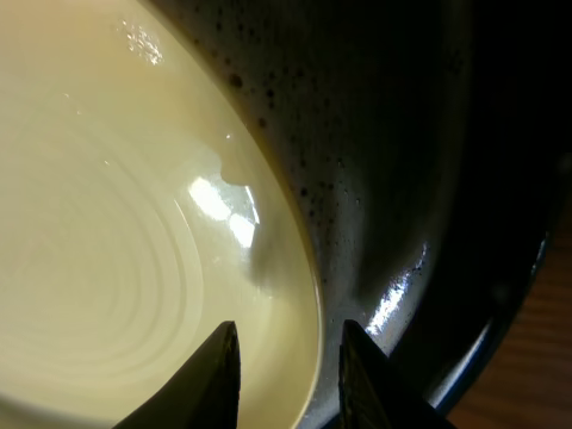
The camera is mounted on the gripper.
Q1. Checking: how far is the spot at pixel (340, 147) from my camera right now?
[A] 7.5 in
[B] 3.4 in
[C] 16.4 in
A1. B

Q2. Estimate how far from the lens the spot at pixel (150, 153) is.
[A] 7.7 in
[B] 0.9 in
[C] 3.7 in
[D] 1.8 in
A2. C

Q3. From where this photo was taken, how far away is the spot at pixel (118, 405)?
[A] 3.4 in
[B] 5.7 in
A3. B

Q4. Tell me the distance from the viewpoint to the spot at pixel (81, 57).
[A] 3.4 in
[B] 2.0 in
[C] 1.2 in
[D] 5.7 in
A4. A

Q5. what is distance of the spot at pixel (292, 237) to the camera
[A] 2.4 in
[B] 3.7 in
A5. B

Q6. The spot at pixel (78, 39) from the spot at pixel (118, 405), distance?
[A] 1.0 in
[B] 5.0 in
[C] 1.7 in
[D] 2.9 in
A6. B

Q7. The spot at pixel (30, 62): more than 5.5 in from the lens or not?
[A] No
[B] Yes
A7. A

Q8. Estimate the distance between the camera and the spot at pixel (78, 39).
[A] 3.3 in
[B] 1.6 in
A8. A

